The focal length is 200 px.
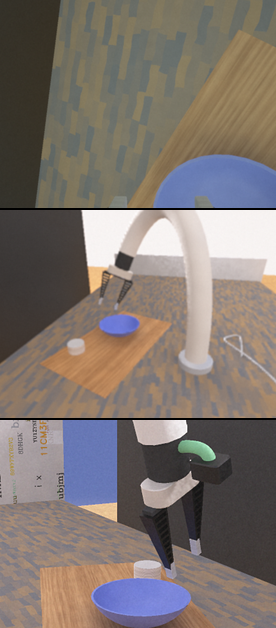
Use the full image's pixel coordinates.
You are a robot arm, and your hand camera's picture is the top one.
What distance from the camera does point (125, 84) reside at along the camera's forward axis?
248 millimetres

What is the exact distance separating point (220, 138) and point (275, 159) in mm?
51

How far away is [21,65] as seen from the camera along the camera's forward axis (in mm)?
516

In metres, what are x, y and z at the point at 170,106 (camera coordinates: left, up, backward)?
(-0.036, -0.003, -0.222)

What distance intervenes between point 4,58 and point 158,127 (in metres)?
0.422

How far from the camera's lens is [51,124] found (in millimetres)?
310

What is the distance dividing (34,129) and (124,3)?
0.473 meters

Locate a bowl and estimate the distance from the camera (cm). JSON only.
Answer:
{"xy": [239, 201], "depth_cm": 18.6}

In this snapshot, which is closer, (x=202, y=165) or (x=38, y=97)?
(x=202, y=165)

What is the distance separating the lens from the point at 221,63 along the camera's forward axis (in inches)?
7.68

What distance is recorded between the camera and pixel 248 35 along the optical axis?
0.602ft

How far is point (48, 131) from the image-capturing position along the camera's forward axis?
1.028 ft

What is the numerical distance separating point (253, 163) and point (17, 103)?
1.772 feet

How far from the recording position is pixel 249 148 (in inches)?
7.27

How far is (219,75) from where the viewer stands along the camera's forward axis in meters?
0.196

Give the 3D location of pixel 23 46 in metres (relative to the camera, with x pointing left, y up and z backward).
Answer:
(0.266, 0.133, -0.510)
